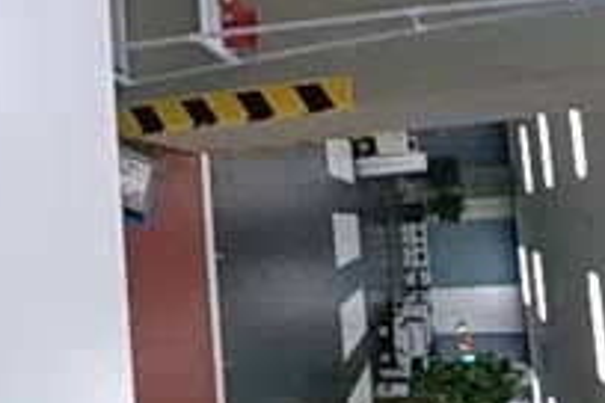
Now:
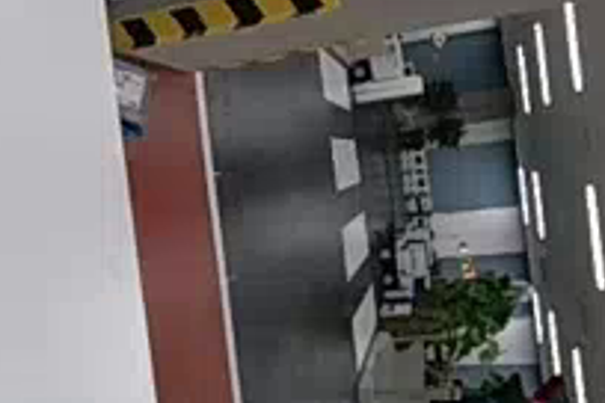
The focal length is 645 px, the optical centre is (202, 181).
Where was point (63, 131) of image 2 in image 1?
[64, 384]
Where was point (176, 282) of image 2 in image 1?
[170, 370]
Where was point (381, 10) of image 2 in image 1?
[391, 112]
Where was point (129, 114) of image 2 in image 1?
[132, 202]
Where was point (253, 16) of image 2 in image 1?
[263, 111]
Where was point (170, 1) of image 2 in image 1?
[181, 91]
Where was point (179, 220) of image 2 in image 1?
[177, 304]
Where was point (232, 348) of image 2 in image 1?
out of view
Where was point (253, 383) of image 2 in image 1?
out of view
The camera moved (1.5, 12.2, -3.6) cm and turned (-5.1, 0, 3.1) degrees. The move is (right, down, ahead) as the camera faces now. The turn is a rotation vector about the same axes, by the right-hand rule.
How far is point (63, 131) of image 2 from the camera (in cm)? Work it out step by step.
Match in image 1: (64, 384)
Lens distortion: small
Corrected for the turn = (64, 384) rotated by (5.1, 0, -3.1) degrees = (77, 329)
Shift in y = 329 - 131 = 198 px
Pixels from centre = 329 - 181 = 148 px
Depth = (focal length * move down - pixels from centre * move ahead) / shift = (645 * 12.2 - 148 * (-3.6)) / 198 = (7869 - (-532.8)) / 198 = 8401.8 / 198 = 42.4 cm
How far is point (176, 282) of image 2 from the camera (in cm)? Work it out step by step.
Match in image 1: (170, 370)
Lens distortion: small
Corrected for the turn = (170, 370) rotated by (5.1, 0, -3.1) degrees = (179, 311)
Shift in y = 311 - 282 = 29 px
Pixels from centre = 311 - 181 = 130 px
Depth = (focal length * move down - pixels from centre * move ahead) / shift = (645 * 12.2 - 130 * (-3.6)) / 29 = (7869 - (-468)) / 29 = 8337 / 29 = 287.5 cm
